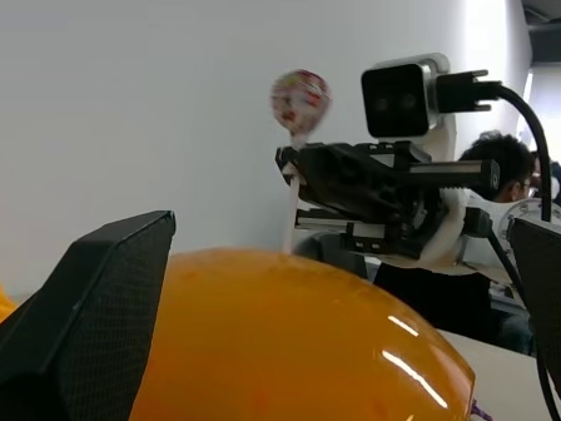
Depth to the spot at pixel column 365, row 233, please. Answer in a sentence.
The distance from the camera to the spot at pixel column 365, row 233 is 270 mm.
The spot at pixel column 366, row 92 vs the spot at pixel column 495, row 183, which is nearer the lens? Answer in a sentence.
Comparing how far the spot at pixel column 366, row 92 and the spot at pixel column 495, row 183 are from the camera, the nearer is the spot at pixel column 495, row 183.
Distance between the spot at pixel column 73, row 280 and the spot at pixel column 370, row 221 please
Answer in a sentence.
Between the spot at pixel column 73, row 280 and the spot at pixel column 370, row 221, the distance is 208 mm.
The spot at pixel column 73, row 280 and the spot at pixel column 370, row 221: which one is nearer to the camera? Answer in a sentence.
Of the two, the spot at pixel column 73, row 280 and the spot at pixel column 370, row 221, the one nearest the camera is the spot at pixel column 73, row 280.
